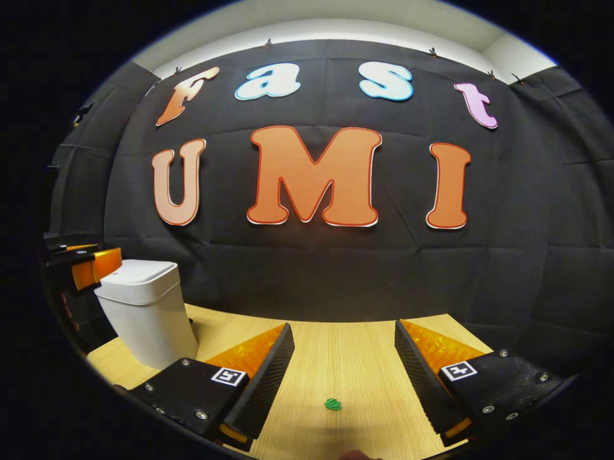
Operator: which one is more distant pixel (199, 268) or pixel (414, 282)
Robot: pixel (199, 268)
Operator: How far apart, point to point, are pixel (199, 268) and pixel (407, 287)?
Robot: 68.7 cm
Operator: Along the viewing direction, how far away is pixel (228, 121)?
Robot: 53.2 cm
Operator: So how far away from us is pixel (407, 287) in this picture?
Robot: 54.4 cm
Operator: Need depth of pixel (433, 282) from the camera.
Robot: 52.7 cm
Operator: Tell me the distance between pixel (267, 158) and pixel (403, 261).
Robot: 50.2 cm
